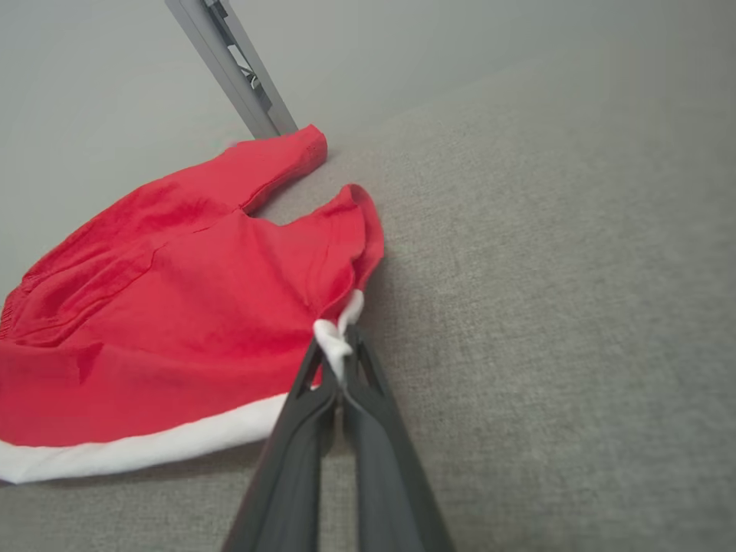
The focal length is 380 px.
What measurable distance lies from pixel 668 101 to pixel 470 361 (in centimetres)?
16.3

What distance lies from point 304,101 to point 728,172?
0.56 m

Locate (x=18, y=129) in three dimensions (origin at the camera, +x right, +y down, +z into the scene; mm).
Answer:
(-611, -260, 614)

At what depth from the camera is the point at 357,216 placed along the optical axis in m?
0.19

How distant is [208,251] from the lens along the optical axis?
0.21 meters

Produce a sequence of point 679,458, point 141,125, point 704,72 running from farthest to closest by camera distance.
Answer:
point 141,125 → point 704,72 → point 679,458

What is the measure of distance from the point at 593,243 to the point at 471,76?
506 mm

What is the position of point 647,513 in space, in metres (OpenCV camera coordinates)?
(0.065, 0.055, 0.086)

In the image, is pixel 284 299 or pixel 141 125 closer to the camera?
pixel 284 299

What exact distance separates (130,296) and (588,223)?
26.7 centimetres

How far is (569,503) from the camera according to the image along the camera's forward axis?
92mm

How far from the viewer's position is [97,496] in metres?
0.15

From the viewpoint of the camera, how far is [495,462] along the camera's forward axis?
0.10m

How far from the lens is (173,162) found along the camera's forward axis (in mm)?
660

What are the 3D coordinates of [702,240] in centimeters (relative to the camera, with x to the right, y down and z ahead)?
(10.7, -1.1, 12.8)

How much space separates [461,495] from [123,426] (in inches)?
5.93

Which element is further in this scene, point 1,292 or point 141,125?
point 1,292

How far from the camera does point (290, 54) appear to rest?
0.56 m

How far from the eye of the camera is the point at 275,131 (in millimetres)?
636

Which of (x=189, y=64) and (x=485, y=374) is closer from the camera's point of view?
(x=485, y=374)

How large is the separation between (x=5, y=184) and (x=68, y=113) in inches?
10.00

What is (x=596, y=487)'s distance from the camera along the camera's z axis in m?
0.09

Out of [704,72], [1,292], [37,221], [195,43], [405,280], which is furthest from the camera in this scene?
[1,292]
